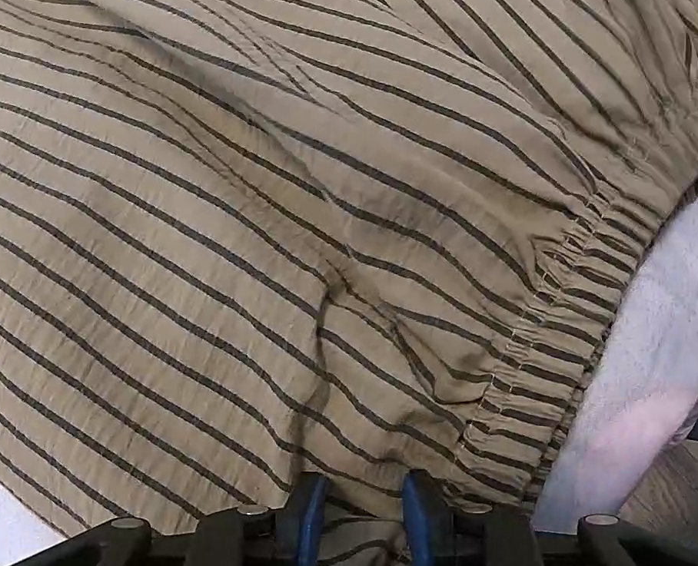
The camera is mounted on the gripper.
Any idea how far the striped garment at x=239, y=160 is from the point at x=658, y=412?
a) 8.0 cm
b) 14.3 cm
Answer:
b)
Where along the depth axis is the striped garment at x=239, y=160, counting from the camera?
a) 70.1 cm
b) 8.4 cm
c) 17.0 cm
d) 34.6 cm
Answer:
c)
When you look at this photo, can you tell me which of the two, the point at x=508, y=541 or the point at x=350, y=170, is positioned farther away from the camera that took it?
a) the point at x=508, y=541
b) the point at x=350, y=170
Answer:
b)
